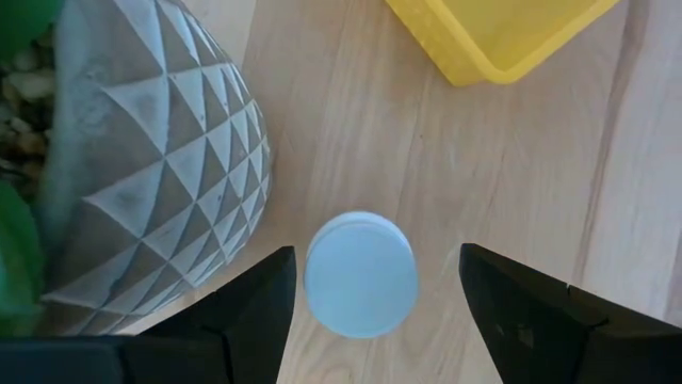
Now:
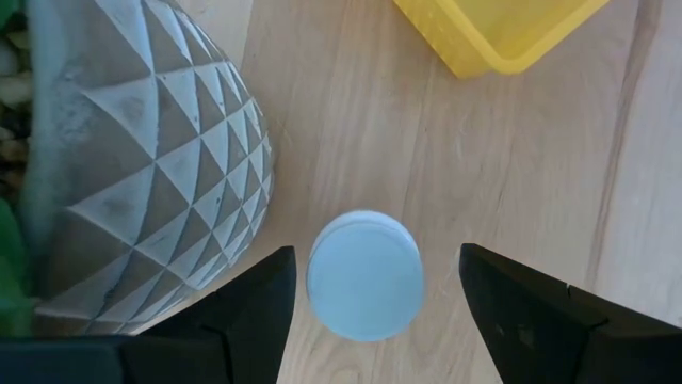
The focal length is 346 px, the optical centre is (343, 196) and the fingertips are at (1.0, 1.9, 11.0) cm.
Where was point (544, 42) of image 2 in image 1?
[532, 56]
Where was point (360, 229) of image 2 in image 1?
[357, 230]
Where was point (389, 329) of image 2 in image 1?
[382, 326]
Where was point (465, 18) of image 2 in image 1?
[459, 32]
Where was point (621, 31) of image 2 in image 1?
[609, 47]
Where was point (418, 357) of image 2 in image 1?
[409, 357]
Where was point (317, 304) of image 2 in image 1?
[312, 302]
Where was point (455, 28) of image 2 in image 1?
[450, 41]
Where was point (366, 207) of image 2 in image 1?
[361, 208]
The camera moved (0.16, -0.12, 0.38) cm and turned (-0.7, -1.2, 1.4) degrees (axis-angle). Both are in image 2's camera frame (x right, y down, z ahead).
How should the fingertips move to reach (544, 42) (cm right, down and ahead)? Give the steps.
In image 1: (532, 56)
Lens distortion: small
Corrected for the turn = (532, 56) rotated by (0.7, 1.2, -1.4) degrees = (539, 45)
Shift in x = 539 - 544 = -5 px, too small to triangulate
Depth: about 10.4 cm
Right of the camera = (x - centre x) * depth / focal length = (544 - 343) * 10.4 / 346 = 6.0 cm
Down from the camera = (y - centre y) * depth / focal length = (42 - 196) * 10.4 / 346 = -4.6 cm
From the fingertips = (right, down, depth) - fingertips = (6.0, -4.6, 10.4) - (1.0, 1.9, 11.0) = (5.0, -6.5, -0.6) cm
Between the fingers? no
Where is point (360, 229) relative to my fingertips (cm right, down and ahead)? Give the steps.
In image 1: (357, 230)
Lens distortion: small
Corrected for the turn = (357, 230) rotated by (0.7, 1.2, -1.4) degrees = (365, 225)
Shift in x = 365 - 360 = 5 px, too small to triangulate
Depth: about 9.2 cm
Right of the camera = (x - centre x) * depth / focal length = (360 - 343) * 9.2 / 346 = 0.5 cm
Down from the camera = (y - centre y) * depth / focal length = (229 - 196) * 9.2 / 346 = 0.9 cm
From the fingertips = (right, down, depth) - fingertips = (0.5, 0.9, 9.2) - (1.0, 1.9, 11.0) = (-0.5, -1.0, -1.8) cm
Between the fingers? maybe
